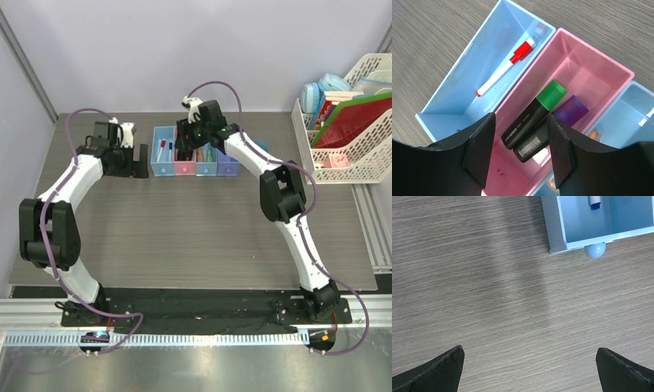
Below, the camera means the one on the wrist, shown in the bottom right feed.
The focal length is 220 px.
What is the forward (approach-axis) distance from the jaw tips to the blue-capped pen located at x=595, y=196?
14.9 centimeters

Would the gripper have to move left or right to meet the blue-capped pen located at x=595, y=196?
right

